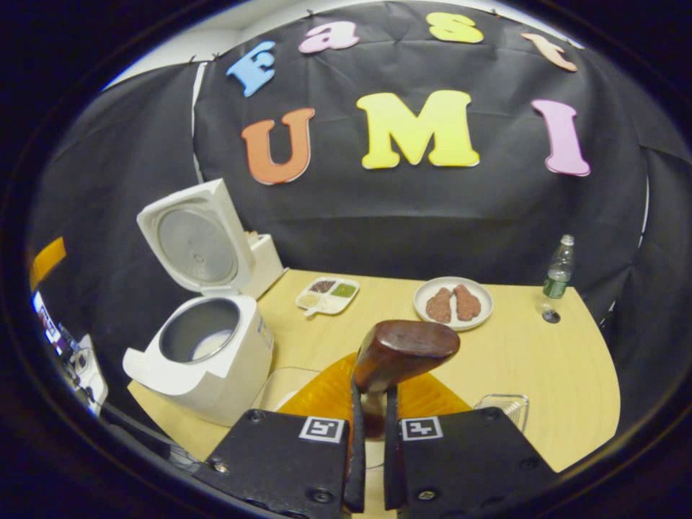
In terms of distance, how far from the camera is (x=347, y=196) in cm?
76.1

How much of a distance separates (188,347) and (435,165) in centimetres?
85.5

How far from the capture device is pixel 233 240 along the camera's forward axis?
0.371m

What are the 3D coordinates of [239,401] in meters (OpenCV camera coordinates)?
(-0.181, 0.255, 0.280)

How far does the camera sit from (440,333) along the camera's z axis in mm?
69

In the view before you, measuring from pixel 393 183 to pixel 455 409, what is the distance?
717 mm

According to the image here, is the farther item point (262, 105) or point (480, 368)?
point (262, 105)

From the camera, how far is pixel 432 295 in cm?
58.3

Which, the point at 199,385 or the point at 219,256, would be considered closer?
the point at 199,385

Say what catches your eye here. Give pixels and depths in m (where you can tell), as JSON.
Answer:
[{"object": "cooker", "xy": [210, 360], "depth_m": 0.278}, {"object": "dark wooden spoon", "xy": [405, 349], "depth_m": 0.065}, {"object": "clear bowl", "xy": [282, 386]}, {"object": "wooden table", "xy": [542, 360], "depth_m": 0.296}, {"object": "clear holder", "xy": [515, 406]}, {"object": "small bottle", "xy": [559, 267], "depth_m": 0.355}]

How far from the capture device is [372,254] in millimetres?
810

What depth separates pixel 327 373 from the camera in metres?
0.114

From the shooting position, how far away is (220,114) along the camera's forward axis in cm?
66.0

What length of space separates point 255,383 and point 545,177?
96.5 centimetres

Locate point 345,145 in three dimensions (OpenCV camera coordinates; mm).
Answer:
(-11, -428, 690)

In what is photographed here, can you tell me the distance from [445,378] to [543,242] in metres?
0.612

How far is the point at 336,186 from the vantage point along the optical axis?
759 millimetres

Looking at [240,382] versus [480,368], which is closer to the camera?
[240,382]
